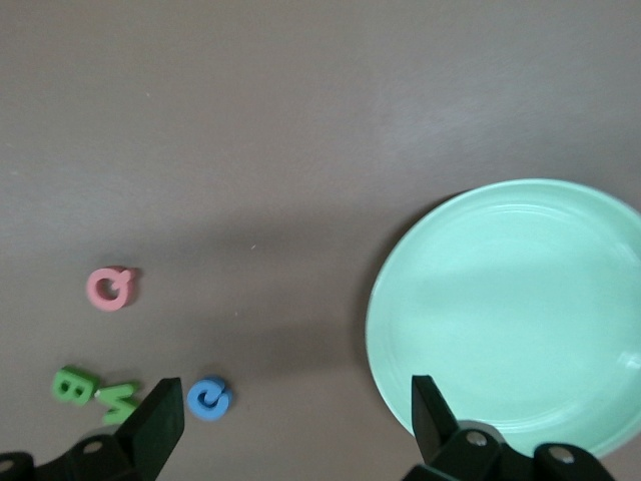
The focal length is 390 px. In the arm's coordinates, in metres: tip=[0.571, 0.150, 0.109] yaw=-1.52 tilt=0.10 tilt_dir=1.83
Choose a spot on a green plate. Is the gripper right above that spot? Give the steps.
Green plate: at (506, 298)
Going straight down, the gripper lands at: (322, 302)
Error right in the image ~ 0.129 m
Error up in the image ~ 0.004 m
Image right, in the arm's axes = (cos(yaw), sin(yaw)) = (cos(-1.52), sin(-1.52)) = (0.051, -0.999)
Image up, in the arm's axes = (-sin(yaw), cos(yaw)) = (0.999, 0.051)
Move = error right * image right + error up * image up = 0.129 * (0.051, -0.999) + 0.004 * (0.999, 0.051) = (0.011, -0.129) m
Goal = tip + move = (0.571, 0.150) + (0.011, -0.129) = (0.582, 0.021) m
Distance to move = sqrt(0.011**2 + (-0.129)**2) = 0.129 m
Lined up (within 0.02 m)? 0.129 >= 0.02, so no
